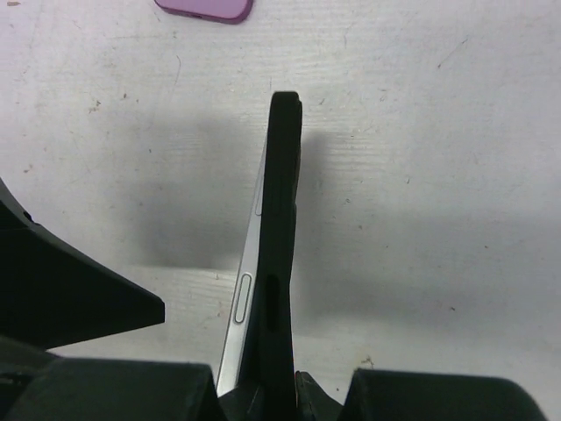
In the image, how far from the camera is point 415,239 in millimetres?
210

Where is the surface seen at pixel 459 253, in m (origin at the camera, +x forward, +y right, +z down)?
(0.207, 0.109, 0.026)

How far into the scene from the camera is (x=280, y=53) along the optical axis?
193 mm

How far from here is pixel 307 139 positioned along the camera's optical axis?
205mm

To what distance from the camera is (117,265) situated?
0.259m

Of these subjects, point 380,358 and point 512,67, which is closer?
point 512,67

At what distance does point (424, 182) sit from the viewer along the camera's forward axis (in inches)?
7.80

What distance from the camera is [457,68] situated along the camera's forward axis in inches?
7.00

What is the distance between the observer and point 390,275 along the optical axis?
220 mm

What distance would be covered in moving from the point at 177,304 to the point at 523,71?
0.257m

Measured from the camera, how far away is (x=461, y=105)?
0.183 metres

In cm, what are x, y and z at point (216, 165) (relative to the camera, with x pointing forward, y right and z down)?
(22.2, -4.0, -2.8)

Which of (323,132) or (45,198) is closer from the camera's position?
(323,132)

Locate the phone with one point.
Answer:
(238, 334)

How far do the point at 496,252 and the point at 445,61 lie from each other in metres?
0.113

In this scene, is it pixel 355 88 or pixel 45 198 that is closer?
pixel 355 88

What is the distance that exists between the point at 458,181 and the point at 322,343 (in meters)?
0.137

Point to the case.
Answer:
(282, 202)

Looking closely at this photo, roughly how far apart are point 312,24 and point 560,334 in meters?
0.232
